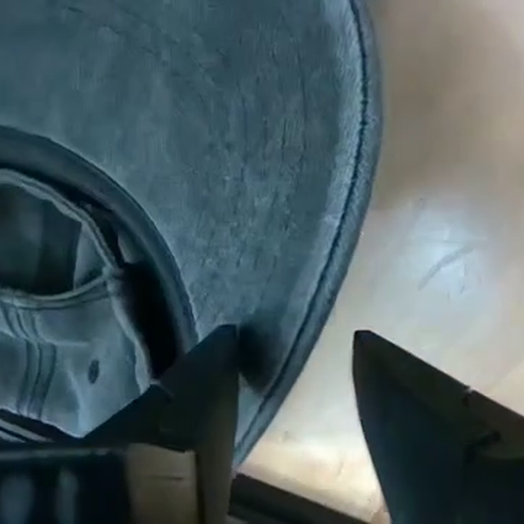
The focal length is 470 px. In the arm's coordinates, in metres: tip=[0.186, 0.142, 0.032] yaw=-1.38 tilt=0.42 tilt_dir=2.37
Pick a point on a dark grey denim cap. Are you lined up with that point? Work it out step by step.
Dark grey denim cap: pixel (155, 133)
Spot straight below the gripper: (336, 267)
Gap right in the image ~ -0.052 m
Gap up in the image ~ 0.037 m
Image right, in the arm's axes = (cos(yaw), sin(yaw)) = (cos(-1.38), sin(-1.38)) = (0.190, -0.982)
Image up, in the arm's axes = (-sin(yaw), cos(yaw)) = (0.982, 0.190)
Move = gap right * image right + gap up * image up = -0.052 * (0.190, -0.982) + 0.037 * (0.982, 0.190) = (0.026, 0.058) m
New position = tip + move = (0.186, 0.142) + (0.026, 0.058) = (0.212, 0.200) m
Length of the move = sqrt(0.026**2 + 0.058**2) = 0.064 m
Lined up (within 0.02 m)? 0.064 >= 0.02, so no
